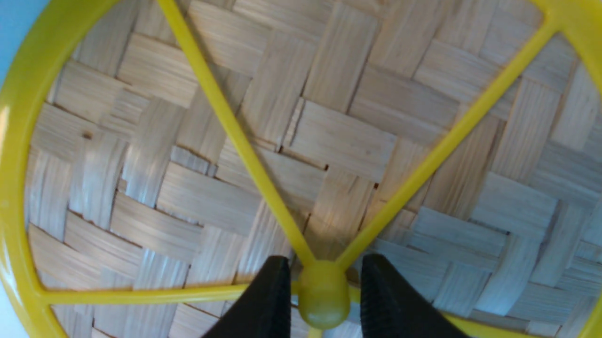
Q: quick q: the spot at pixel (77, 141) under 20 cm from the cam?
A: Yes
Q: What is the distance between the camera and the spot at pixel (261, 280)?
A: 9.9 cm
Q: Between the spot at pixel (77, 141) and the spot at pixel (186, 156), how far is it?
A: 3.5 cm
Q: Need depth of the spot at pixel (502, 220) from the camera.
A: 13.1 cm
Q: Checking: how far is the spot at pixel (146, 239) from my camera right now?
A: 13.2 cm
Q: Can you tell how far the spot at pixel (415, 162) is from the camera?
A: 12.3 cm
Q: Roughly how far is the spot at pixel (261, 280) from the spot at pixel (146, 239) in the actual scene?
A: 5.2 cm
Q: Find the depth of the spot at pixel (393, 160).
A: 12.2 cm
